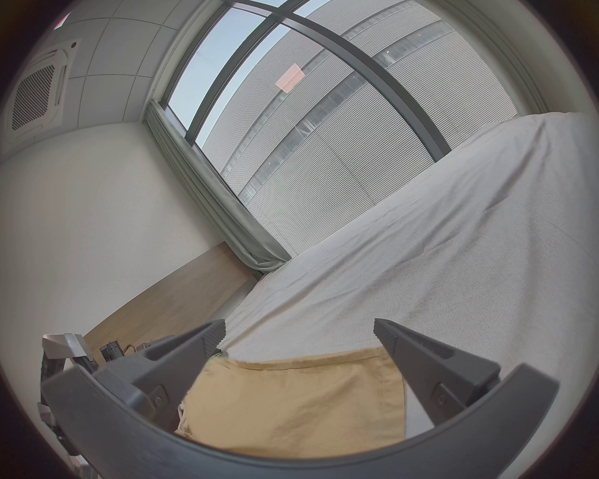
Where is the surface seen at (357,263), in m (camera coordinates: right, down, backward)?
(0.167, 0.066, -0.443)

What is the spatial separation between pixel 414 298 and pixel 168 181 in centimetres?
192.0

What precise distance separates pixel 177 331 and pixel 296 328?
2.850 feet

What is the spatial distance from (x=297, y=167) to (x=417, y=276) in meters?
1.053

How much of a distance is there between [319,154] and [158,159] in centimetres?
167.9

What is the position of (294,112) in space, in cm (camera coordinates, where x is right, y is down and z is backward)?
(-3.1, -87.7, -94.0)

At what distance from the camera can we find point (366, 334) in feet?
0.712

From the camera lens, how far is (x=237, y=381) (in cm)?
28.8

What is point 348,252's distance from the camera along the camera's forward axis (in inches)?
21.86

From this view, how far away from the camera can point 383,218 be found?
598 mm

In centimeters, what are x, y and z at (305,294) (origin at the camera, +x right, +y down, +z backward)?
(1.9, 17.5, -50.6)

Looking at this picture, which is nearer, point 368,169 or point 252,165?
point 368,169

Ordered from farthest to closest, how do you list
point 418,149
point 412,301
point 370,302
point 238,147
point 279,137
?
point 238,147 → point 279,137 → point 418,149 → point 370,302 → point 412,301

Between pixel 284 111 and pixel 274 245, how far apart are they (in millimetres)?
1022

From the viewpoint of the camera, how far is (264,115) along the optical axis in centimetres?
100.9

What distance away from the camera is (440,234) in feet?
0.863

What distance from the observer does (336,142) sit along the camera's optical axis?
37.08 inches

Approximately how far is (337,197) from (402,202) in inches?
21.20

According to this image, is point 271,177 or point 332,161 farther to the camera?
point 271,177

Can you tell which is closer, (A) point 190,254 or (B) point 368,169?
(B) point 368,169

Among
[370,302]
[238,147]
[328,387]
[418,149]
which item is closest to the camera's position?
[328,387]

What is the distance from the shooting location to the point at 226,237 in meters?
1.291

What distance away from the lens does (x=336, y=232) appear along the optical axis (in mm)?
1049
